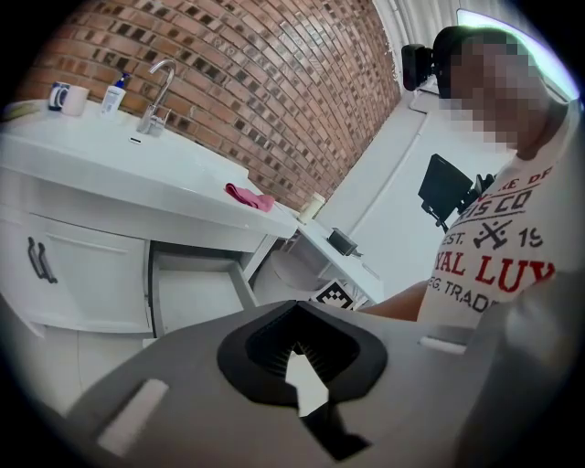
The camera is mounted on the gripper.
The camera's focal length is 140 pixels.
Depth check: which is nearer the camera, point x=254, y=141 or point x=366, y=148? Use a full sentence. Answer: Comparing point x=254, y=141 with point x=366, y=148, the nearer to the camera is point x=254, y=141.
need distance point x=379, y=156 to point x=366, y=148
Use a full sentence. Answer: A string stretched from point x=379, y=156 to point x=366, y=148 would measure 18.1 centimetres.
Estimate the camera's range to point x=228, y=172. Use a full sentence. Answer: The camera's distance to point x=228, y=172 comes out to 60.5 centimetres.
